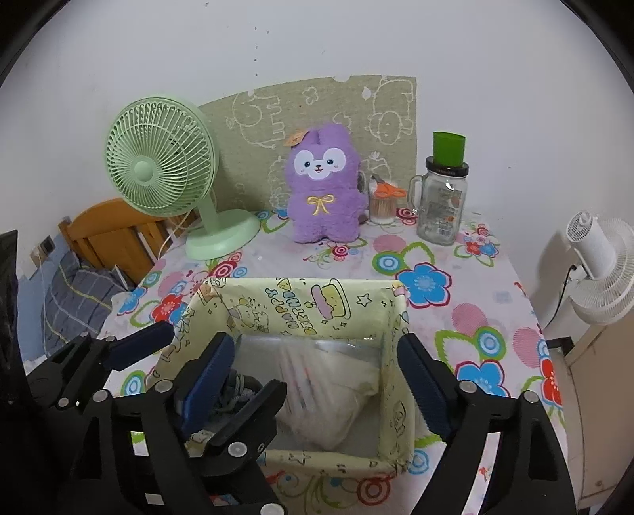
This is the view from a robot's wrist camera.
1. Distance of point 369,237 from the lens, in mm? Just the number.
429
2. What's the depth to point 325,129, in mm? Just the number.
409
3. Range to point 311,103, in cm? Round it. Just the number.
39
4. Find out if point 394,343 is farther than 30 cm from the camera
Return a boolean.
false
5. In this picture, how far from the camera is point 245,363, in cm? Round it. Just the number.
26
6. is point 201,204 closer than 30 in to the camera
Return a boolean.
true
